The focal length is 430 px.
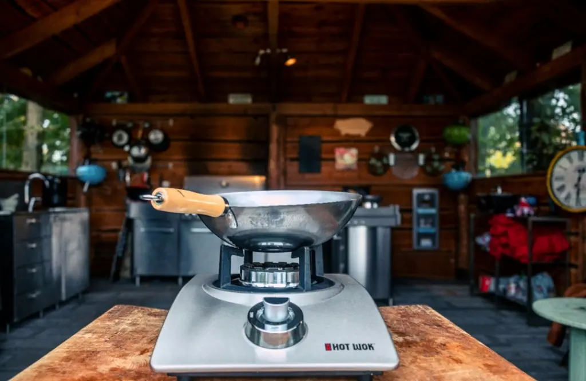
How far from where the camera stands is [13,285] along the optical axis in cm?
330

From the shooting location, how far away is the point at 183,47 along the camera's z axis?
5094 mm

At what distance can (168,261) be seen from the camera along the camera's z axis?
511 centimetres

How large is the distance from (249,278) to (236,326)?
0.12 metres

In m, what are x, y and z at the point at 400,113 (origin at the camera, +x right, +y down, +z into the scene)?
(1.44, -1.03, 5.71)

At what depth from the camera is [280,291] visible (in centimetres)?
67

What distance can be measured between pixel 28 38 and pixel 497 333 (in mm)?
4637

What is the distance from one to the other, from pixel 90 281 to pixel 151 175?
5.02 ft

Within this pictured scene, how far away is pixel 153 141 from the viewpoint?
564 cm

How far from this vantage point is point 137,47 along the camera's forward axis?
5.04 metres

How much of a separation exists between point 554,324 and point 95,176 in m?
5.07

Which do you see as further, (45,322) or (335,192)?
(45,322)

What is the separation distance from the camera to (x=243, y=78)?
5551mm

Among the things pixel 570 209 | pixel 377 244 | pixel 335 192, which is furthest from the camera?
pixel 377 244

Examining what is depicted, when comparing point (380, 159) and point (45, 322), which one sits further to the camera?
point (380, 159)

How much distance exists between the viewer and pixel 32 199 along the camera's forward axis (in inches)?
155

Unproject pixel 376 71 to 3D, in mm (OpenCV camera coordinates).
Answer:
(1067, -1522, 5480)

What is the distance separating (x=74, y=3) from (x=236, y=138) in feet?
8.28

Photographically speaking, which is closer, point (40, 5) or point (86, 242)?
point (40, 5)

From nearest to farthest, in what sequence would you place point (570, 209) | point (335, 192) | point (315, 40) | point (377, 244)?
1. point (335, 192)
2. point (570, 209)
3. point (377, 244)
4. point (315, 40)

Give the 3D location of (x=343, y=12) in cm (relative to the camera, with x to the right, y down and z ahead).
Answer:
(56, -196, 471)

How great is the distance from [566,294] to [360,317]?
2789mm

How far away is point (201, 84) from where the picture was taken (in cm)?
536
